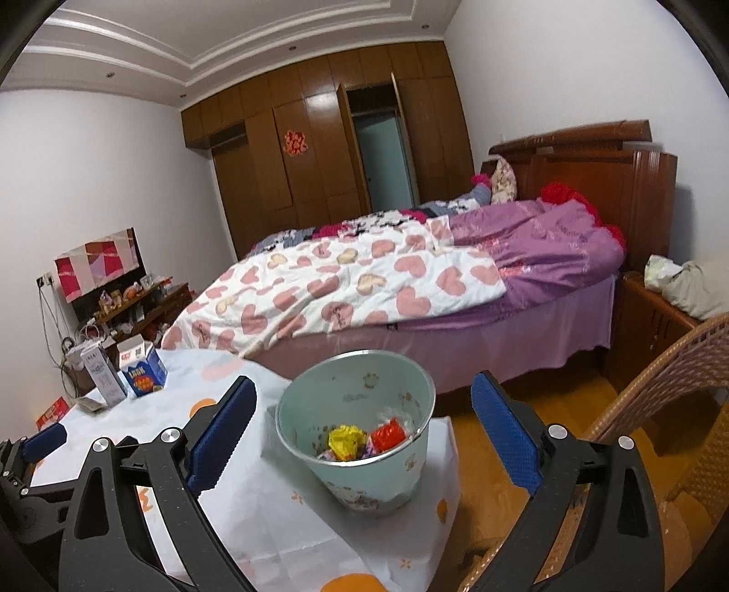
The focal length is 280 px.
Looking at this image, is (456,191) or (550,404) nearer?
(550,404)

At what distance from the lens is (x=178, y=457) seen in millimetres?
65

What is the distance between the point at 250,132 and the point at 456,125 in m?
2.578

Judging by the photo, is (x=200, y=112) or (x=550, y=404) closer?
(x=550, y=404)

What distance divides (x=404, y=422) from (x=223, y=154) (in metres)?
4.555

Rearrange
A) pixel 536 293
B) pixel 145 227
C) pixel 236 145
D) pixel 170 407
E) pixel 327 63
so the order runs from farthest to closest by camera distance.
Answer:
pixel 236 145
pixel 327 63
pixel 145 227
pixel 536 293
pixel 170 407

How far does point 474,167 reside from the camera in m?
3.010

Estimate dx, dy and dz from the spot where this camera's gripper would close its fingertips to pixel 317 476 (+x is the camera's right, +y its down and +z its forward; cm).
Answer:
(-5.8, 19.8, 18.6)

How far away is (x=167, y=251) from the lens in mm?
2635

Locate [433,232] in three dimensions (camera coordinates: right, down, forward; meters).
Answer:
(0.345, -0.314, 1.279)

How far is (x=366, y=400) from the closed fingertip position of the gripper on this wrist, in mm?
380

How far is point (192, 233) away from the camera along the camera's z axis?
3174 millimetres

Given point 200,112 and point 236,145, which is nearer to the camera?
point 200,112

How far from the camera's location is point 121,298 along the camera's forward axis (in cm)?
163.7

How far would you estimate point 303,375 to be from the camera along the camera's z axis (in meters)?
0.425

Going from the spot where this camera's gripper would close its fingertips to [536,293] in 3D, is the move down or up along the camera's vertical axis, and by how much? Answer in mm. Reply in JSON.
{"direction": "up", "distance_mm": 52}

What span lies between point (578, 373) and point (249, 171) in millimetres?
4357

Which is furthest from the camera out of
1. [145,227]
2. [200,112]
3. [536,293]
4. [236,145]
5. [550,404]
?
[236,145]

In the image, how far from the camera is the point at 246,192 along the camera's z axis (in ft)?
12.383

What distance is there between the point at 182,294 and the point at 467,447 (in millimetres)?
2633

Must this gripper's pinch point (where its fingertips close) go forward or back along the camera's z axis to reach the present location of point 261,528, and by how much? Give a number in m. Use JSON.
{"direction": "forward", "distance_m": 0.071}

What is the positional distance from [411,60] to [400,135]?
1.242 m

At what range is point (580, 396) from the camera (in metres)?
0.833

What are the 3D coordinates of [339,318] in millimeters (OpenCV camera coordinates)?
(-68, 62, 892)

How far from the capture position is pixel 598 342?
2.738 feet

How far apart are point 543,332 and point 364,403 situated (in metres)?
0.713

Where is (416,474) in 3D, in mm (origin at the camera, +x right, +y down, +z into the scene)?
(80, 252, 341)
